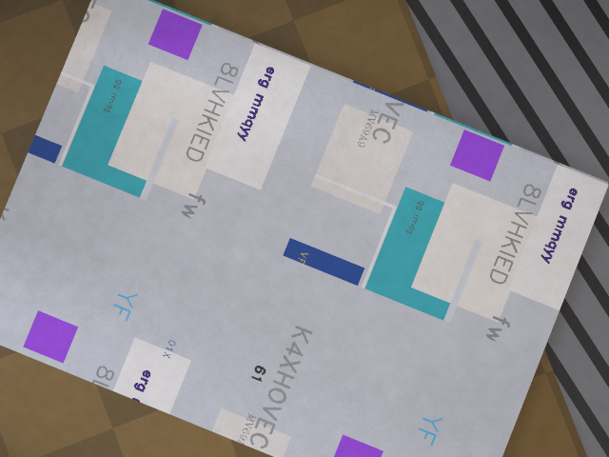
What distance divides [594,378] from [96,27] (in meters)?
0.220

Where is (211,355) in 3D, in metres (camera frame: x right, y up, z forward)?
(-0.031, -0.042, 0.203)

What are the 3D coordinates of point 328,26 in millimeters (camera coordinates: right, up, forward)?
(9, 77, 232)

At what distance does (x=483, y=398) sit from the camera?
0.203 meters

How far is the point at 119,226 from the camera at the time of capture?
0.670ft

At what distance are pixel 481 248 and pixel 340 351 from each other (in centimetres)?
5.8

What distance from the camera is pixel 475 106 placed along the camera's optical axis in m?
0.234

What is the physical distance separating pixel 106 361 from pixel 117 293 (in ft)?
0.075

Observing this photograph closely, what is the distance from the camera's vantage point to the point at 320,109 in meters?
0.205

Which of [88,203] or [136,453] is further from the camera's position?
[136,453]

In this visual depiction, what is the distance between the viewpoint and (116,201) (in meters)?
0.204

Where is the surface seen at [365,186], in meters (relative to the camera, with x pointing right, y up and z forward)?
(0.021, 0.014, 0.205)

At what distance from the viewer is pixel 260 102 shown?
0.674 ft

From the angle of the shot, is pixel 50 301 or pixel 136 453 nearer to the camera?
pixel 50 301

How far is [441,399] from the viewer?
20.3 centimetres

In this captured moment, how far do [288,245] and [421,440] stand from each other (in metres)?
0.078

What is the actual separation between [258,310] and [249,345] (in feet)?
0.038

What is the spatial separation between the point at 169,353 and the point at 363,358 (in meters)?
0.064

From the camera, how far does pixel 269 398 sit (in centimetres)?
20.3

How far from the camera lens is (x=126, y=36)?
0.676ft
